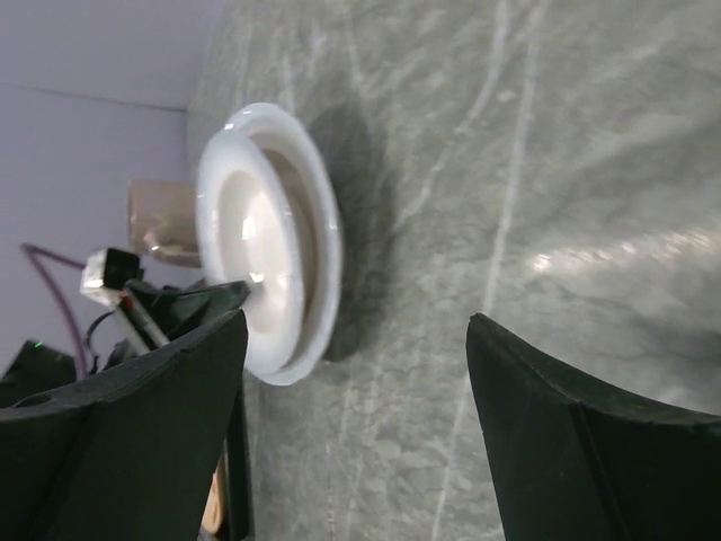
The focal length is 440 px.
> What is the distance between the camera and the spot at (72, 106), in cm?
75.1cm from the camera.
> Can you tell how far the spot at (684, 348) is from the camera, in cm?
About 13.8cm from the camera.
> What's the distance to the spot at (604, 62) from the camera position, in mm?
It's about 158mm away.
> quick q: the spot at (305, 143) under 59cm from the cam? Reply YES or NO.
YES
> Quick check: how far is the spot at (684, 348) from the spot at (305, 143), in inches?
8.7in
